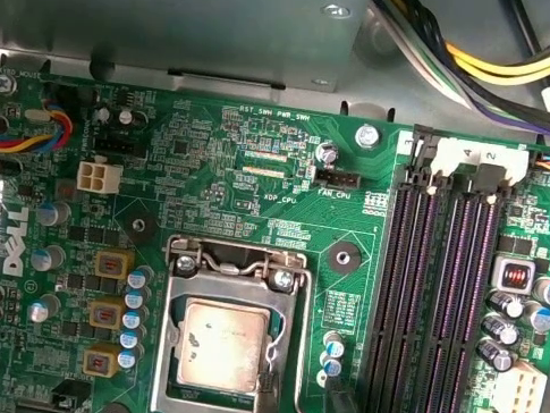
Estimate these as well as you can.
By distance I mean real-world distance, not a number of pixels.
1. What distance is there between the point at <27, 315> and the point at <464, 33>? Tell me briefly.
19.5 centimetres
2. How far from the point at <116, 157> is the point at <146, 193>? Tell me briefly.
Just about 1.7 centimetres.
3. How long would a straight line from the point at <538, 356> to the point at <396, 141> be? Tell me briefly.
Approximately 9.4 centimetres.
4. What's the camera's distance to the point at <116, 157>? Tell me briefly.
Depth: 16.3 centimetres.
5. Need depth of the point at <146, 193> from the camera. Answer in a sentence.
The depth is 16.4 centimetres.
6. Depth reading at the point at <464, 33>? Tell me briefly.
Approximately 16.7 centimetres.
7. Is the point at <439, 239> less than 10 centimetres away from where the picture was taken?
Nope.
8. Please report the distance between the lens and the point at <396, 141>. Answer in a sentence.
That's 15.8 centimetres.
